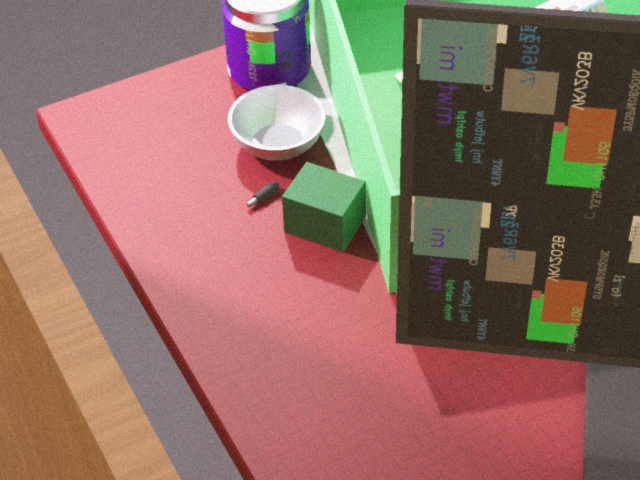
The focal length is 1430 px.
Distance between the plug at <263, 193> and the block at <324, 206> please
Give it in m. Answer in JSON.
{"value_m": 0.09}
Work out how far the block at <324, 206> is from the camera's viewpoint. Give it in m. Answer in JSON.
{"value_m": 1.27}
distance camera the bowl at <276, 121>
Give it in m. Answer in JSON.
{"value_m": 1.41}
